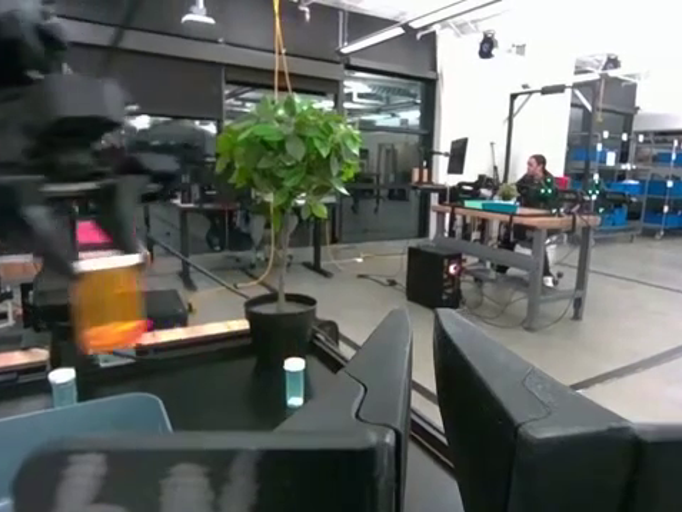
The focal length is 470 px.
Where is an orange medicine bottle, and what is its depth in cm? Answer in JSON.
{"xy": [106, 293], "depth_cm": 32.5}
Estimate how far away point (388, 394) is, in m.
0.07
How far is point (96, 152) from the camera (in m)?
0.37
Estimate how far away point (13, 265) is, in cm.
139.3
